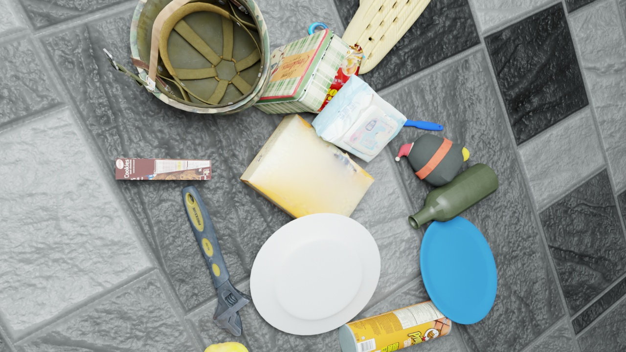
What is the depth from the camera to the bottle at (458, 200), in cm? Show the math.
Edges: (410, 224), (494, 172)
Actual size across the view ≈ 20.5 cm
Apparent size = √((494 - 410)² + (224 - 172)²) = 99 px
Focal length ≈ 450 px
Depth = focal length × actual size / apparent size = 450 × 20.5 / 99 = 93.2 cm
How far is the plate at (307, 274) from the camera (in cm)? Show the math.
Edges: (250, 274), (380, 274)
Actual size across the view ≈ 23.0 cm
Apparent size = 380 - 250 = 130 px
Depth = focal length × actual size / apparent size = 450 × 23.0 / 130 = 79.6 cm
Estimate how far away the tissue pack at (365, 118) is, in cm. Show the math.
Edges: (332, 98), (386, 145)
Actual size across the view ≈ 12.4 cm
Apparent size = √((386 - 332)² + (145 - 98)²) = 72 px
Depth = focal length × actual size / apparent size = 450 × 12.4 / 72 = 77.5 cm
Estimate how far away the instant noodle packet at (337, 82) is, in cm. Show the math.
Edges: (355, 44), (321, 110)
Actual size across the view ≈ 13.0 cm
Apparent size = √((355 - 321)² + (110 - 44)²) = 74 px
Depth = focal length × actual size / apparent size = 450 × 13.0 / 74 = 79.1 cm
